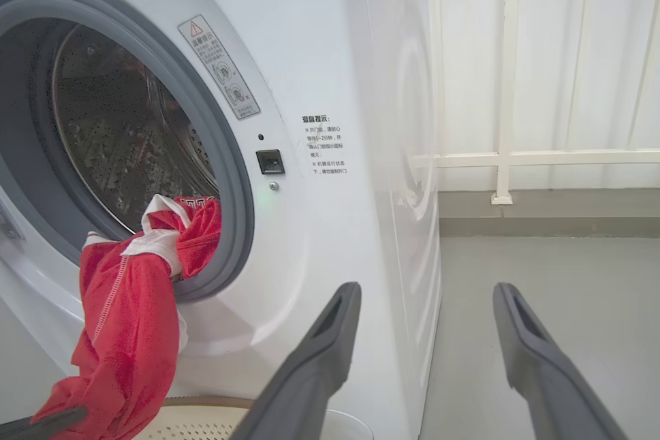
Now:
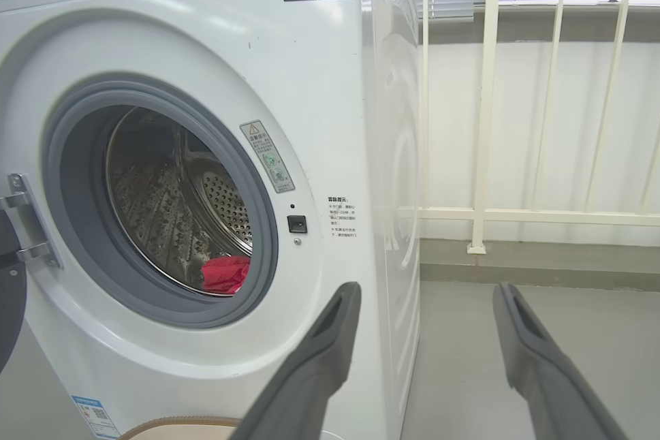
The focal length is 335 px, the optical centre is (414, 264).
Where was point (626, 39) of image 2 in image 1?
out of view
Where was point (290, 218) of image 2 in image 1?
[260, 154]
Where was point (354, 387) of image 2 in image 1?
[364, 367]
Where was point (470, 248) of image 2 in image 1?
[494, 198]
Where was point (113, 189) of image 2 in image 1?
[70, 142]
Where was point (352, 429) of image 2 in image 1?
[366, 409]
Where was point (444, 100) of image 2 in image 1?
[459, 24]
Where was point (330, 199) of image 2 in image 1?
[305, 119]
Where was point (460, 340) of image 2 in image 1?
[487, 301]
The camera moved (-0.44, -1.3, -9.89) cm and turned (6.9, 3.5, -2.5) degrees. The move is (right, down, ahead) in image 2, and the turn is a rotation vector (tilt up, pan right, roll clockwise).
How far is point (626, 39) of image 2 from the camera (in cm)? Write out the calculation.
Match in image 1: out of view, so can't triangulate
Depth by eye ≈ 105.2 cm
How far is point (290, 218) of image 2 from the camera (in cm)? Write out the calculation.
Match in image 1: (260, 154)
Lens distortion: small
Without the rotation = (260, 154) rotated by (-6.9, -3.5, 2.5) degrees = (244, 188)
Parallax in x = 244 - 290 = -46 px
Pixels from centre = 244 - 414 = -170 px
Depth = (focal length × move right - pixels from centre × move ahead) / parallax = (335 × (-0.44) - (-170) × (-9.89)) / (-46) = (-147.4 - 1681.3) / (-46) = -1828.7 / (-46) = 39.8 cm
